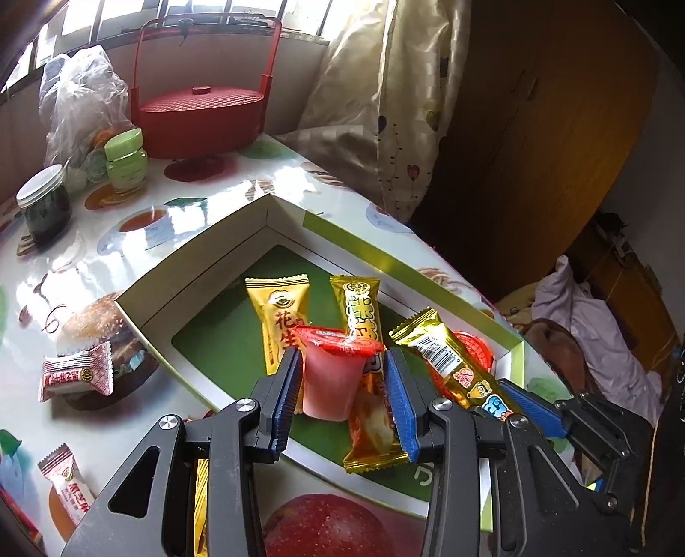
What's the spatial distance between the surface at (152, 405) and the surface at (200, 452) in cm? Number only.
7.8
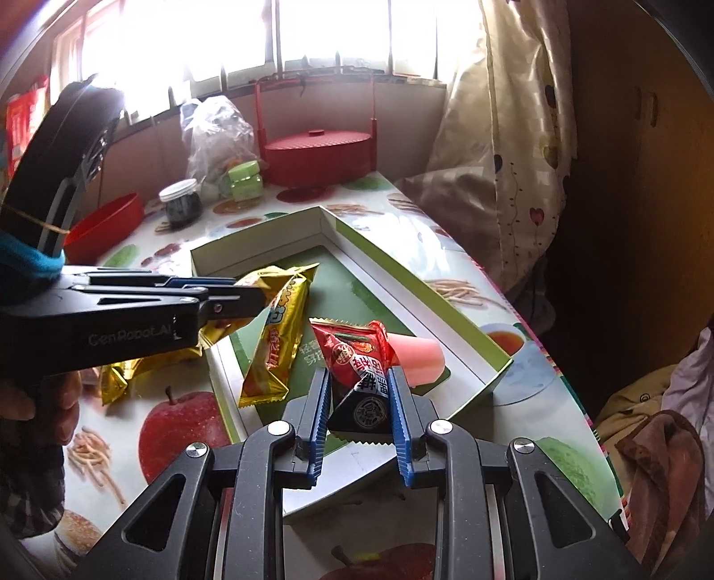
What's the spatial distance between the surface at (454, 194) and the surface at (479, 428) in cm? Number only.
55.1
